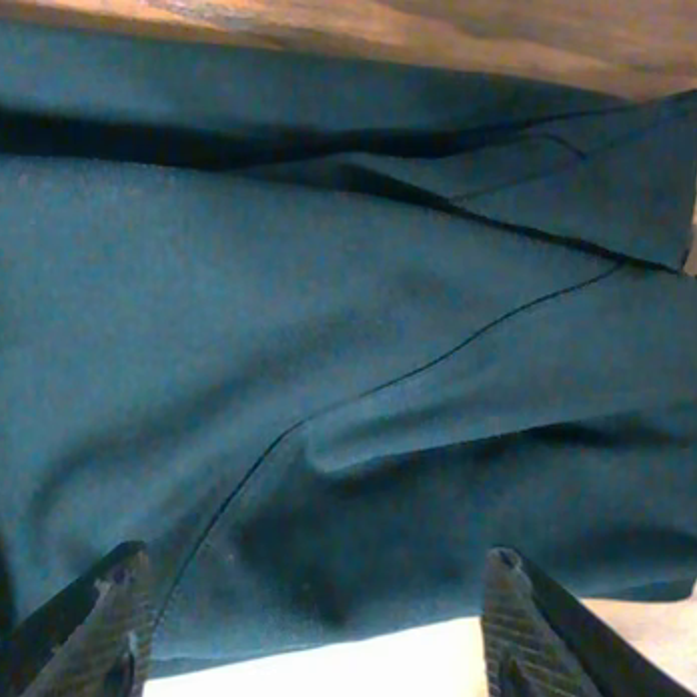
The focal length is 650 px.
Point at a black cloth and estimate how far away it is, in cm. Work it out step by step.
Location: (247, 307)
Edges: (206, 47), (206, 665)
Apparent span = 665 - 47 = 618 px
Actual span ~ 16.4 cm
Distance = focal length * actual span / apparent span = 650 * 16.4 / 618 = 17.2 cm
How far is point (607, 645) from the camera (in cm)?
6.7
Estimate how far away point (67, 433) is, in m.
0.17
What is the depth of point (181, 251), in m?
0.16
